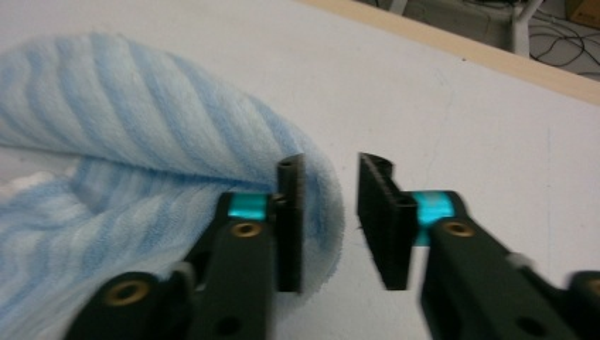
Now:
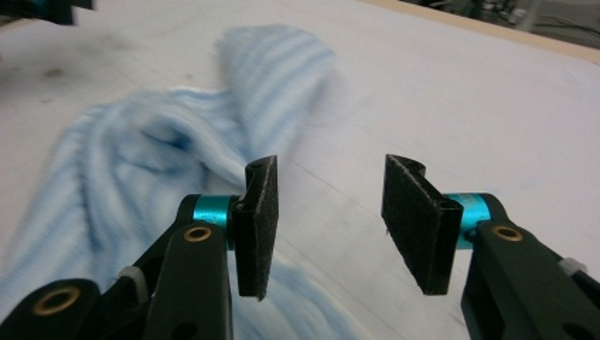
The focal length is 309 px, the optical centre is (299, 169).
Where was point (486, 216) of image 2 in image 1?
on the gripper
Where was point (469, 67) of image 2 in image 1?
[346, 69]
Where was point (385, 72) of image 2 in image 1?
[248, 82]
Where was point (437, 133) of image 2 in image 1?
hidden
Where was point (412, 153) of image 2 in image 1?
hidden
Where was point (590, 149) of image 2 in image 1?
[468, 172]
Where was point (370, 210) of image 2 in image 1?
hidden
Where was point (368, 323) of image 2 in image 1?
out of view
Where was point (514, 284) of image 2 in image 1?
on the gripper
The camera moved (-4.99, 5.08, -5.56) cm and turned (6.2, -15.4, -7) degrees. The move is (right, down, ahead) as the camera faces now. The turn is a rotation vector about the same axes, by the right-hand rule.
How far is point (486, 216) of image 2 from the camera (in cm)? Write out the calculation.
Match in image 1: it moves with the camera, so can't triangulate
Depth ≈ 7.7 cm
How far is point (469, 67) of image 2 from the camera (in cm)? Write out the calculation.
Match in image 1: (346, 69)
Lens distortion: small
Corrected for the turn = (346, 69) rotated by (-6.2, 15.4, 7) degrees = (445, 110)
Disparity in y = 110 − 67 = 43 px
Pixels from centre = 110 − 169 = -59 px
Depth = (focal length × move down − pixels from centre × move ahead) / disparity = (309 × 5.08 − (-59) × (-5.56)) / 43 = (1569.72 − 328.04) / 43 = 1241.68 / 43 = 28.9 cm
